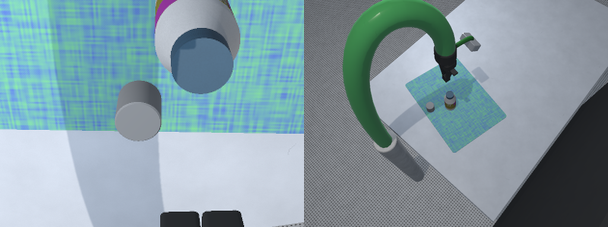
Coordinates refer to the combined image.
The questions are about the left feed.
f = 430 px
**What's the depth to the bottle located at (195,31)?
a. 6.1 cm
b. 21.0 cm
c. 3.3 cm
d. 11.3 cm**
b

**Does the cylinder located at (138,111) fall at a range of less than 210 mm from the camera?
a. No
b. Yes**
a

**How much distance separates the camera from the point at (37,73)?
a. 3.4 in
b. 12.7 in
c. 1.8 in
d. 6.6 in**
b

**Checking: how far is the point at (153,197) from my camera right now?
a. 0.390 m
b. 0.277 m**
a

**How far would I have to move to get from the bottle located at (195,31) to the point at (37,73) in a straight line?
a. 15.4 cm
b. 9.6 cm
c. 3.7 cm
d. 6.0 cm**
a

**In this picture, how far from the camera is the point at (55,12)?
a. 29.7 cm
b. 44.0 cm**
a

